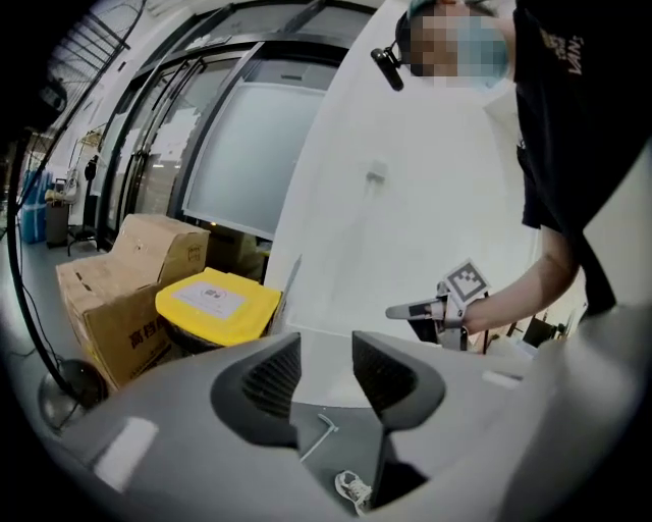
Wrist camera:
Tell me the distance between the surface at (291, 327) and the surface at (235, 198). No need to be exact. 97 cm.
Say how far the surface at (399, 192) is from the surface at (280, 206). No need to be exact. 74 cm.
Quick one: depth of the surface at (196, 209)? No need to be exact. 95 cm.
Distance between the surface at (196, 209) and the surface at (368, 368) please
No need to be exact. 144 cm.
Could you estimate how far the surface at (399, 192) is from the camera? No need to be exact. 70 cm.
